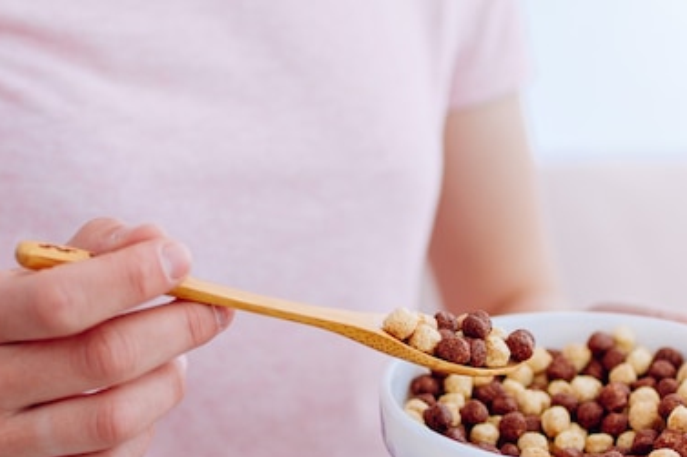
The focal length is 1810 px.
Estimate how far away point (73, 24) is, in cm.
70.3
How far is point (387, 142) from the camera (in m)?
0.762
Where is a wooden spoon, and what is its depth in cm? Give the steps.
Pixel: (279, 310)
Edge pixels: (20, 244), (512, 368)
Size in the image = √((512 - 20)² + (368 - 244)²) = 507 px
Physical size ≈ 17.0 cm
Distance = focal length × physical size / size in the image = 1810 × 17.0 / 507 = 60.7 cm
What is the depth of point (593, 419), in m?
0.680
